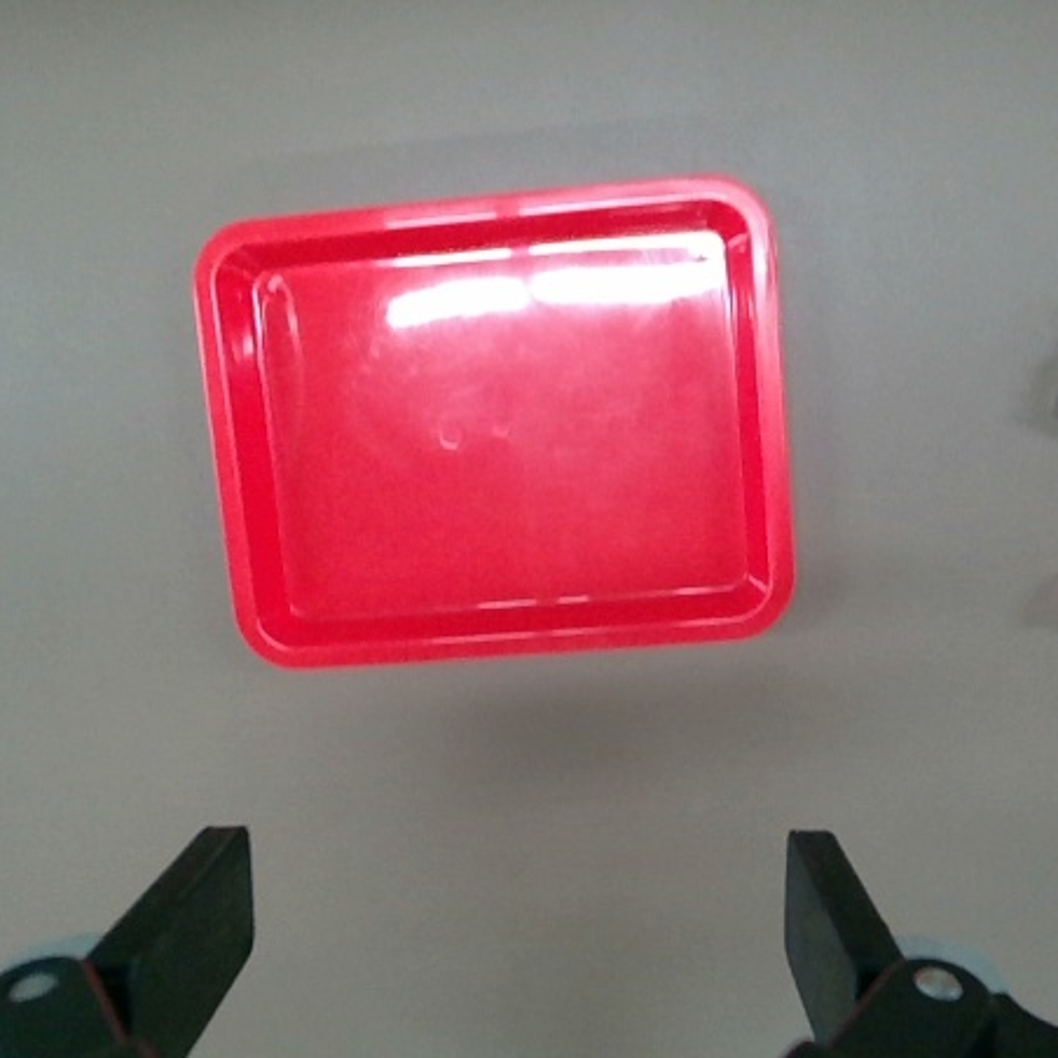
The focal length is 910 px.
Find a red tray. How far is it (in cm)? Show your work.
Position in the image: (495, 413)
Endpoints: (216, 451), (780, 402)
Span in the image = sqrt((780 - 216)**2 + (451 - 402)**2) = 566 px
True span ~ 32.7 cm
Depth = focal length * true span / span in the image = 910 * 32.7 / 566 = 52.6 cm
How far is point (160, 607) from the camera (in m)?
0.575
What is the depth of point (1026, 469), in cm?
54.1
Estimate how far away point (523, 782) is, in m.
0.579
